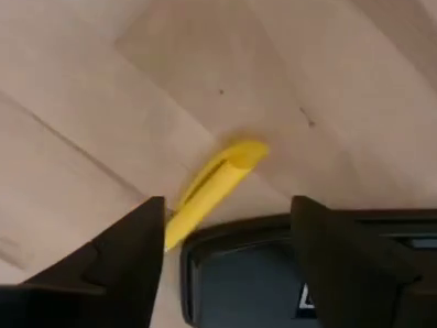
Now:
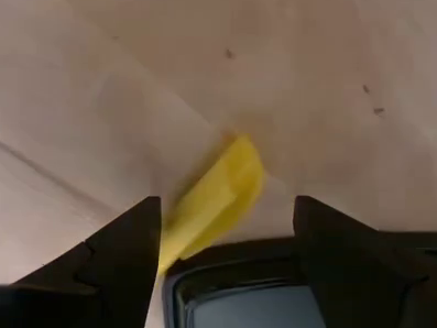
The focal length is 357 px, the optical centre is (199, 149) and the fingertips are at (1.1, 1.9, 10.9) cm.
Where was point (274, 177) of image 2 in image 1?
[253, 172]
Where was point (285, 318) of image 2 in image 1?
[266, 274]
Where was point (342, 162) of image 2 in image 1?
[295, 158]
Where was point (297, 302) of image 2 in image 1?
[276, 261]
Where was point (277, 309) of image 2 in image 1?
[260, 267]
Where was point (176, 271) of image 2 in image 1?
[190, 240]
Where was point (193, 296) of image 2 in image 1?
[200, 260]
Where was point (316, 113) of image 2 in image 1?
[274, 126]
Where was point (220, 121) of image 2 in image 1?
[217, 133]
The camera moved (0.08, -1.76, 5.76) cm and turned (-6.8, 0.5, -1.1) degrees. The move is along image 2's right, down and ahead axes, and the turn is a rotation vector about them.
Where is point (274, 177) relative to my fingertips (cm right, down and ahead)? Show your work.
Match in image 1: (253, 172)
Lens distortion: small
Corrected for the turn = (253, 172) rotated by (6.8, -0.5, 1.1) degrees = (250, 131)
Shift in y = 131 - 177 = -46 px
Pixels from centre = 131 - 149 = -18 px
Depth = (focal length * move down - pixels from centre * move ahead) / shift = (357 * (-1.76) - (-18) * 5.76) / (-46) = (-628.32 - (-103.68)) / (-46) = -524.64 / (-46) = 11.4 cm
Right of the camera = (x - centre x) * depth / focal length = (274 - 199) * 11.4 / 357 = 2.4 cm
Down from the camera = (y - centre y) * depth / focal length = (177 - 149) * 11.4 / 357 = 0.9 cm
From the fingertips = (right, down, depth) - fingertips = (2.4, 0.9, 11.4) - (1.1, 1.9, 10.9) = (1.3, -1.0, 0.5) cm
If I closed now, would that point be between the fingertips? maybe
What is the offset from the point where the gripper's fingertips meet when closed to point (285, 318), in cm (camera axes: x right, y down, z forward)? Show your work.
Match in image 1: (266, 274)
Lens distortion: small
Corrected for the turn = (266, 274) rotated by (6.8, -0.5, 1.1) degrees = (259, 229)
Shift in y = 229 - 318 = -89 px
Pixels from centre = 229 - 149 = 80 px
Depth = (focal length * move down - pixels from centre * move ahead) / shift = (357 * (-1.76) - 80 * 5.76) / (-89) = (-628.32 - 460.8) / (-89) = -1089.12 / (-89) = 12.2 cm
Right of the camera = (x - centre x) * depth / focal length = (285 - 199) * 12.2 / 357 = 2.9 cm
Down from the camera = (y - centre y) * depth / focal length = (318 - 149) * 12.2 / 357 = 5.8 cm
From the fingertips = (right, down, depth) - fingertips = (2.9, 5.8, 12.2) - (1.1, 1.9, 10.9) = (1.8, 3.9, 1.3) cm
If I closed now, would that point be between the fingertips? no
